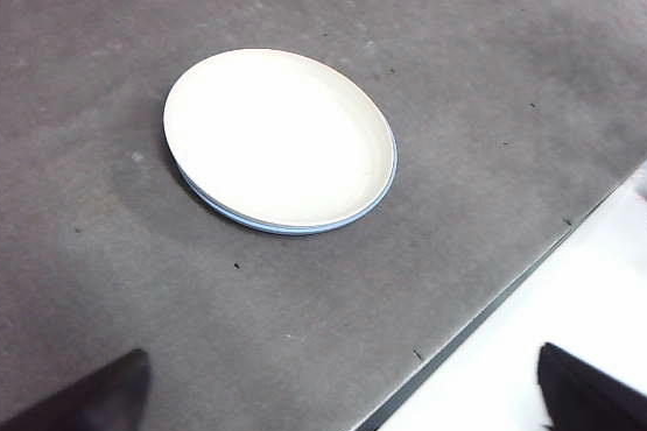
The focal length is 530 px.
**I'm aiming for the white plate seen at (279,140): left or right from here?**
left

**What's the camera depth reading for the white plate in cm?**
48.8 cm

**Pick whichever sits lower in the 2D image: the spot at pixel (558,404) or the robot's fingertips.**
the spot at pixel (558,404)

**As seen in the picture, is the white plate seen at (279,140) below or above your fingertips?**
above

